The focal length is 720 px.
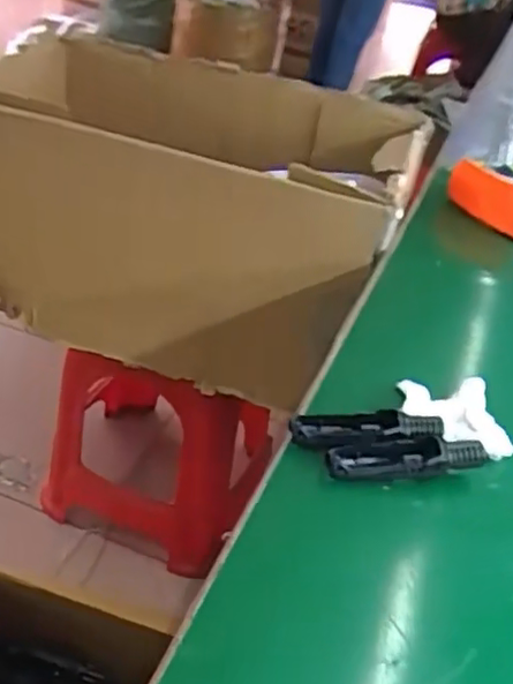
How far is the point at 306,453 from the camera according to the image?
570mm

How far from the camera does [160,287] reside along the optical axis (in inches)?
43.40

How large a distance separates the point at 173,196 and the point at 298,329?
0.805 feet

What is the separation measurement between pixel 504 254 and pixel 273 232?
1.015 feet

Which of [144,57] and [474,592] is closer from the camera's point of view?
[474,592]

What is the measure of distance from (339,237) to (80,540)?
2.696 ft

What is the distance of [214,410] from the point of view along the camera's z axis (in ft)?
4.117

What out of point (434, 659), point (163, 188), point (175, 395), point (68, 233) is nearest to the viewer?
point (434, 659)

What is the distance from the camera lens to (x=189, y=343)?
3.345 ft

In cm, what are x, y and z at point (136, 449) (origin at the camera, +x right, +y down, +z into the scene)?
(-28.2, 25.1, 165.9)

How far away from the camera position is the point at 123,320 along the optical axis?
45.58 inches

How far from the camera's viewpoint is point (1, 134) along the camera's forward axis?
1010 millimetres

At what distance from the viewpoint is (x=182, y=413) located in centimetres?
127.8

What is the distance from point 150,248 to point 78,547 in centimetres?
65.4

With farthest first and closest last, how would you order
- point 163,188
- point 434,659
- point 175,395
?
point 175,395
point 163,188
point 434,659

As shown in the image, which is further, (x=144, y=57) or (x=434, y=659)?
(x=144, y=57)

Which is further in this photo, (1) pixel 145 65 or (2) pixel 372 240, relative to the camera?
(1) pixel 145 65

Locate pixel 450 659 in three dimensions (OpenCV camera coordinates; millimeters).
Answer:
(120, 196, 438)

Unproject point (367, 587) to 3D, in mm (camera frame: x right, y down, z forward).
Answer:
(73, 162, 467)

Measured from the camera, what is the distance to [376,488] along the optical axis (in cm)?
55.6

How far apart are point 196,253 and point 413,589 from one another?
2.185 ft

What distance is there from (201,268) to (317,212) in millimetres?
222

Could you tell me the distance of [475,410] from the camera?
63.6 centimetres
